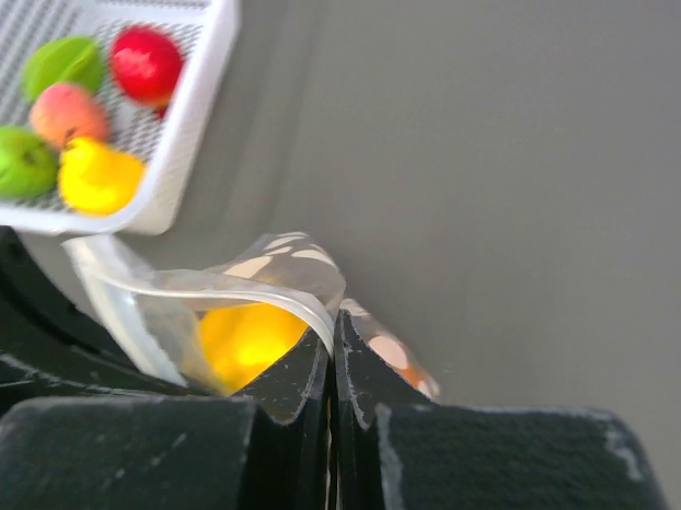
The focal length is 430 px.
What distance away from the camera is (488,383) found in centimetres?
35.0

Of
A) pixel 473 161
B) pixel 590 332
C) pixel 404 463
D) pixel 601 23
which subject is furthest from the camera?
pixel 601 23

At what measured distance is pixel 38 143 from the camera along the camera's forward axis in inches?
16.51

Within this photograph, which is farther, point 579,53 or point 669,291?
point 579,53

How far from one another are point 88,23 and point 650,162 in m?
0.645

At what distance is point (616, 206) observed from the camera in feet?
1.282

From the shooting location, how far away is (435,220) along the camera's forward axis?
1.325 feet

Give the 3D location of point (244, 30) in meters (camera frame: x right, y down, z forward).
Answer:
(-0.114, -0.268, 0.511)

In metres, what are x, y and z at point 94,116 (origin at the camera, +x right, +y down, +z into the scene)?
(-0.247, -0.139, 0.430)

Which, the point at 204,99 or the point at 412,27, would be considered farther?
the point at 412,27

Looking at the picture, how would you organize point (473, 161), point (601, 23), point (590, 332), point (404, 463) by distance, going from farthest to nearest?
point (601, 23), point (473, 161), point (590, 332), point (404, 463)

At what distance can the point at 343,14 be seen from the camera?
50.3cm

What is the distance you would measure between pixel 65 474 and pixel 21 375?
0.140m

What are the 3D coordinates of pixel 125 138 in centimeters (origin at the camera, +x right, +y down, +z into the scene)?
(-23.2, -12.6, 46.3)

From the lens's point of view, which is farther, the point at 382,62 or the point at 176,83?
the point at 382,62

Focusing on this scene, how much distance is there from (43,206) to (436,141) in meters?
0.409

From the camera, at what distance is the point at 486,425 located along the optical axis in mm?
33

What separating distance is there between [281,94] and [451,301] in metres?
0.287

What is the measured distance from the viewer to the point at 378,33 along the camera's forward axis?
0.488 metres

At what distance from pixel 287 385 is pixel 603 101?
479 millimetres

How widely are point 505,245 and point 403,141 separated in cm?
14.5

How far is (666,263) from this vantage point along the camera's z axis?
0.369 m

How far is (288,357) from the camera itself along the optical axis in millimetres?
99
